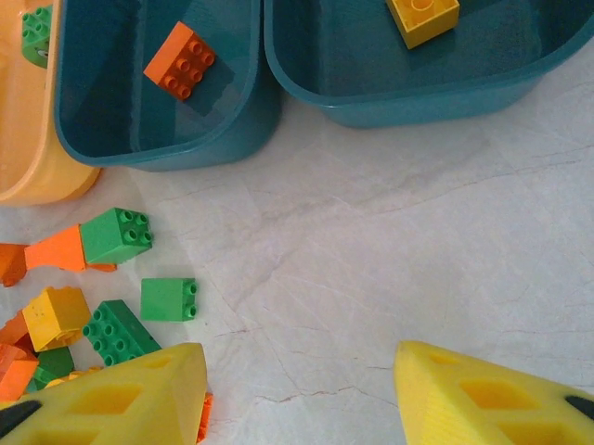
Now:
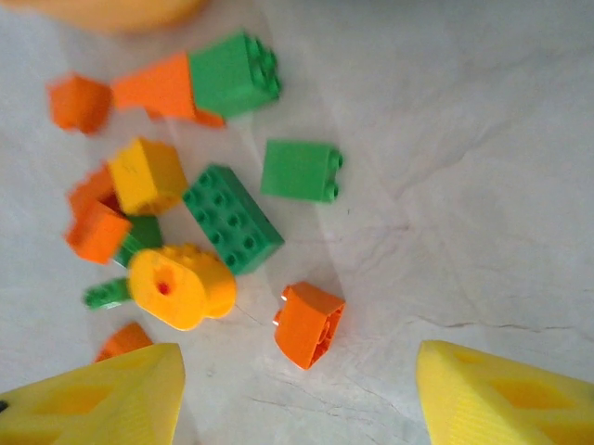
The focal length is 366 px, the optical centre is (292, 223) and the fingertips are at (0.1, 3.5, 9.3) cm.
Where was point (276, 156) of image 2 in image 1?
[147, 291]
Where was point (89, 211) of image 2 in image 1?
[2, 354]
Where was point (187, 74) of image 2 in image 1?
[79, 239]
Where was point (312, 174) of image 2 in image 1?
[173, 301]
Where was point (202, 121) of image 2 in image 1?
[99, 268]
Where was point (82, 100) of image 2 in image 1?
[2, 264]
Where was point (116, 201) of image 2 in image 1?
[29, 341]
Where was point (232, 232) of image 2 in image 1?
[120, 354]
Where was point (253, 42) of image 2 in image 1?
[123, 213]
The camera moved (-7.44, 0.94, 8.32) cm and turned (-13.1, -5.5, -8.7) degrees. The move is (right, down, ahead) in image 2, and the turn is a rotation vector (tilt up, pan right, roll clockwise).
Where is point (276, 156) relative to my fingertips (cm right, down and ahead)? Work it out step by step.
In image 1: (147, 291)
Lens distortion: small
Without the rotation = (147, 291) rotated by (13.1, 5.5, 8.7) degrees = (185, 187)
Parallax in x = 185 − 276 = -91 px
Pixels from centre = 185 − 292 = -107 px
Depth = (focal length × move right − pixels from centre × move ahead) ÷ parallax = (366 × (-7.44) − (-107) × 8.32) ÷ (-91) = (-2723.04 − (-890.24)) ÷ (-91) = -1832.8 ÷ (-91) = 20.1 cm
Right of the camera = (x − centre x) × depth ÷ focal length = (276 − 292) × 20.1 ÷ 366 = -0.9 cm
Down from the camera = (y − centre y) × depth ÷ focal length = (156 − 223) × 20.1 ÷ 366 = -3.7 cm
Offset = (right, down, depth) − fingertips = (-0.9, -3.7, 20.1) − (0.1, 3.5, 9.3) = (-1.0, -7.2, 10.8) cm
Is that point where the fingertips would close? no
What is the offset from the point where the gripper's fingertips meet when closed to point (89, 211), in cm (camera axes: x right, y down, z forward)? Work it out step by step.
In image 1: (2, 354)
Lens distortion: small, but the point shifts too little to triangulate reliably
Depth by eye ≈ 23.8 cm
Right of the camera = (x − centre x) × depth ÷ focal length = (89 − 292) × 23.8 ÷ 366 = -13.2 cm
Down from the camera = (y − centre y) × depth ÷ focal length = (211 − 223) × 23.8 ÷ 366 = -0.8 cm
Offset = (right, down, depth) − fingertips = (-13.2, -0.8, 23.8) − (0.1, 3.5, 9.3) = (-13.3, -4.3, 14.5) cm
Is that point where the fingertips would close? no
